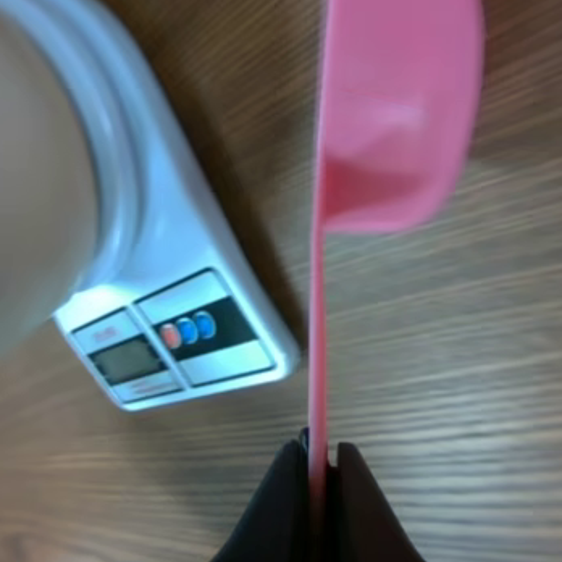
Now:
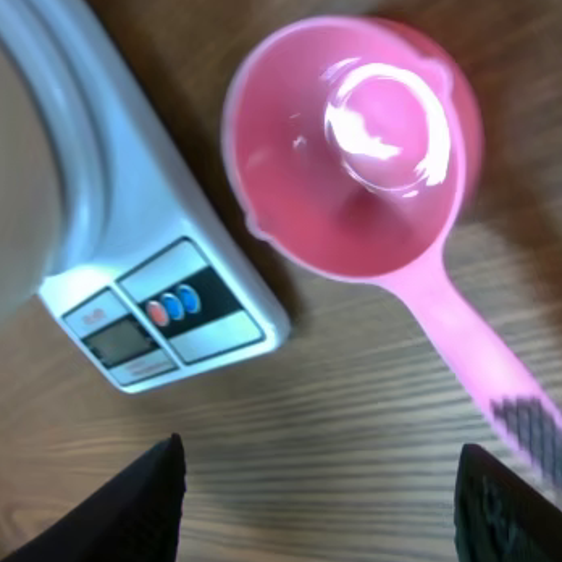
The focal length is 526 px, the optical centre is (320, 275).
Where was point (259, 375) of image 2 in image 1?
[262, 401]
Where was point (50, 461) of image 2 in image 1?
[31, 473]
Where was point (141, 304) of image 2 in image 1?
[155, 326]
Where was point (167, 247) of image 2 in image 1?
[190, 276]
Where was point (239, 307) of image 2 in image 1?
[254, 336]
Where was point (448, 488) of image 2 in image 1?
[435, 520]
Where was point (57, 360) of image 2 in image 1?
[54, 373]
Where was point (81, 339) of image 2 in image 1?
[88, 355]
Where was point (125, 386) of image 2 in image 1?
[125, 404]
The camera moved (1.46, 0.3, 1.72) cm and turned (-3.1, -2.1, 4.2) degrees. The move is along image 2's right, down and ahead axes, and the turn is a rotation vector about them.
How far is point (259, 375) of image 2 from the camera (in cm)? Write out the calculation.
In image 1: (262, 401)
Lens distortion: small
With the camera's turn undone = (262, 401) rotated by (3.1, 2.1, -4.2) degrees = (290, 374)
Shift in x = 290 - 259 = 31 px
Pixels from centre = 290 - 320 = -30 px
Depth = (focal length * move right - pixels from centre * move ahead) / shift = (526 * 1.46 - (-30) * 1.72) / 31 = (767.96 - (-51.6)) / 31 = 819.56 / 31 = 26.4 cm
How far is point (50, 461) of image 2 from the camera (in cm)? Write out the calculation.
In image 1: (31, 473)
Lens distortion: small
With the camera's turn undone = (31, 473) rotated by (3.1, 2.1, -4.2) degrees = (74, 457)
Shift in x = 74 - 50 = 24 px
Pixels from centre = 74 - 320 = -246 px
Depth = (focal length * move right - pixels from centre * move ahead) / shift = (526 * 1.46 - (-246) * 1.72) / 24 = (767.96 - (-423.12)) / 24 = 1191.08 / 24 = 49.6 cm
